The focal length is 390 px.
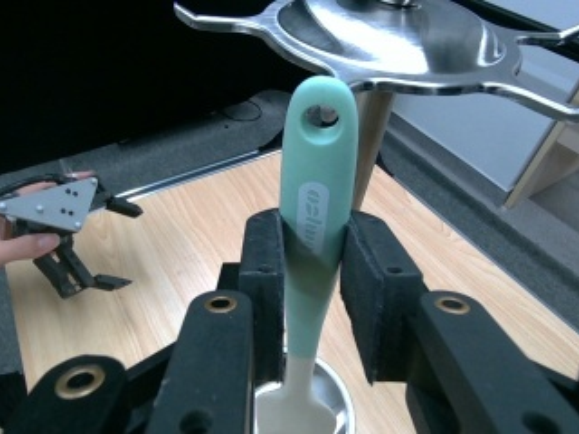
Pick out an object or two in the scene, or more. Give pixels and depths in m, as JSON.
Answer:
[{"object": "handle", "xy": [315, 208], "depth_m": 0.096}]

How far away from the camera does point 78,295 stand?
481 mm

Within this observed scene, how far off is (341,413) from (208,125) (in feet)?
5.197

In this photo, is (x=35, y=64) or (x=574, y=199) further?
(x=574, y=199)

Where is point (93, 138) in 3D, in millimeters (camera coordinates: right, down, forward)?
(-775, -311, 1524)

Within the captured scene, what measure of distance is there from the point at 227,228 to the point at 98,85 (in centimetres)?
113.2

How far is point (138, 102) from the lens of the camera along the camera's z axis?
1.539 meters

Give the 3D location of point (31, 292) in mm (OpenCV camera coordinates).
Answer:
(-321, 94, 478)

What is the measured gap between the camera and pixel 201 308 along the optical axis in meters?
0.068

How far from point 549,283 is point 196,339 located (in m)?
1.562

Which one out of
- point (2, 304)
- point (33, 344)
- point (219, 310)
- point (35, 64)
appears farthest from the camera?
point (35, 64)

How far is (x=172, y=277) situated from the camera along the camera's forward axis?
0.515 metres

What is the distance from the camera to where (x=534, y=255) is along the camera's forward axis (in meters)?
1.412

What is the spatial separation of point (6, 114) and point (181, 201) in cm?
108.0

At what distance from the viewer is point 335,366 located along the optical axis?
1.478ft

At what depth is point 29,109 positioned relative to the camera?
1.316m

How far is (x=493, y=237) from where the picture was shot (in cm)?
145.9

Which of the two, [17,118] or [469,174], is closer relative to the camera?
[17,118]
